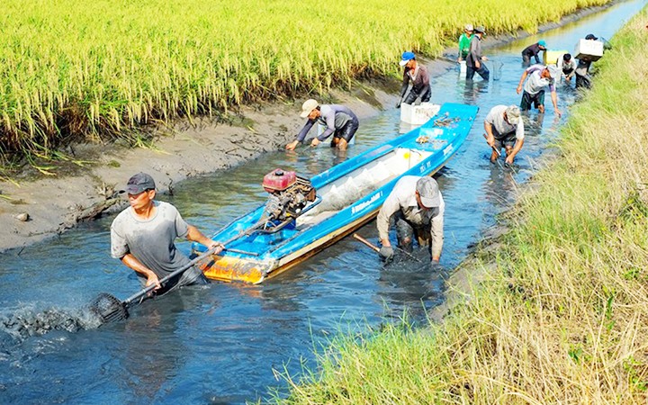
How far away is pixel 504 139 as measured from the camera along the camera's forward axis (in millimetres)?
12164

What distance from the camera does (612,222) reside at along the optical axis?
6.05 meters

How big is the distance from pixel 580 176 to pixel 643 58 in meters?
8.93

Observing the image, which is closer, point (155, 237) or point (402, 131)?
point (155, 237)

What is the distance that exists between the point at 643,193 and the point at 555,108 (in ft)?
30.0

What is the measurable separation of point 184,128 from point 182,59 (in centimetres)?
114

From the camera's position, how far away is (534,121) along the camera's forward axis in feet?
51.0

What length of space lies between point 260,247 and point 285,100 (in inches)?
273

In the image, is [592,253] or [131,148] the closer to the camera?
[592,253]

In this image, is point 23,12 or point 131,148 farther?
point 23,12

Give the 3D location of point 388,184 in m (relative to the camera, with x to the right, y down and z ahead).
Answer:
(0.83, -0.24, 9.35)

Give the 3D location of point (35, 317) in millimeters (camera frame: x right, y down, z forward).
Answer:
(-2537, 1009, 6348)

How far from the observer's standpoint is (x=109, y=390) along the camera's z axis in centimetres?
545

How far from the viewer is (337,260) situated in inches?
324

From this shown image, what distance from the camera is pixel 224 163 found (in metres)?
11.8

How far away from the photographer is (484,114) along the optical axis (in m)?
16.8

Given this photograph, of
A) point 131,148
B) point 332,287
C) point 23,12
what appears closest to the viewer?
point 332,287

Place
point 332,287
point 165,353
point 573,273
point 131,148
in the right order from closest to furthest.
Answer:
1. point 573,273
2. point 165,353
3. point 332,287
4. point 131,148

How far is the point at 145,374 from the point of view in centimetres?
571

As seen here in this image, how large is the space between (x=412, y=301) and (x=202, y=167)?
17.3 ft

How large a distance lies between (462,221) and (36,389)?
19.1ft

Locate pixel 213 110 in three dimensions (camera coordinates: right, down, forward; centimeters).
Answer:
(-192, -161, 1258)

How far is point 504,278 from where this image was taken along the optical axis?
5387 mm
